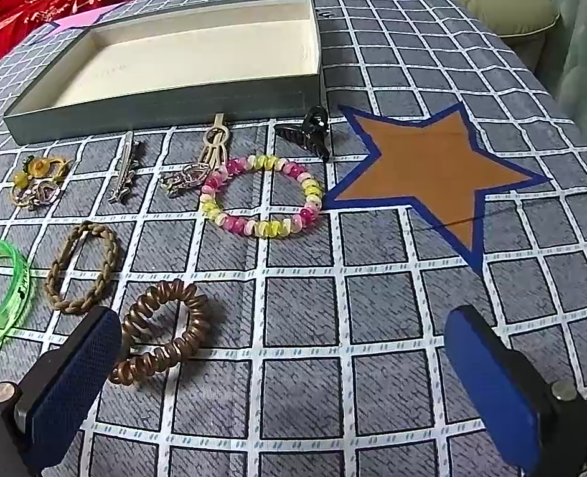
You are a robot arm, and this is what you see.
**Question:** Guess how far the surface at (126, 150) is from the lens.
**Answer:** about 262 mm

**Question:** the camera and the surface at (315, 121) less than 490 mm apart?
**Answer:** yes

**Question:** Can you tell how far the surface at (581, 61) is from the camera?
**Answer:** about 613 mm

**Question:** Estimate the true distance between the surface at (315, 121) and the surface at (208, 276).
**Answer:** about 127 mm

